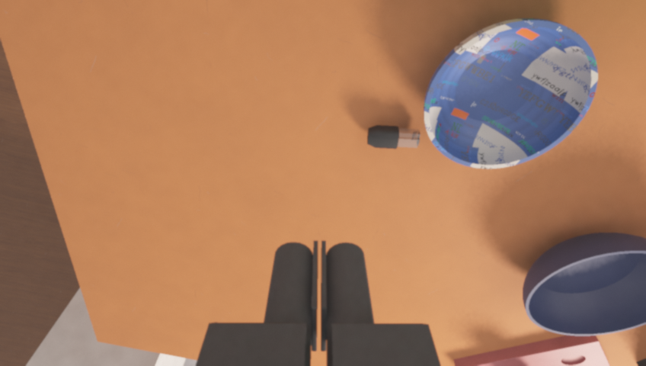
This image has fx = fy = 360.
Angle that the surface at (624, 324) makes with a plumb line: 5 deg
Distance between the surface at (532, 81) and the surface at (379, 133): 10.3 centimeters
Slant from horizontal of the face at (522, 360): 2 deg
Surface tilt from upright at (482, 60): 88 deg
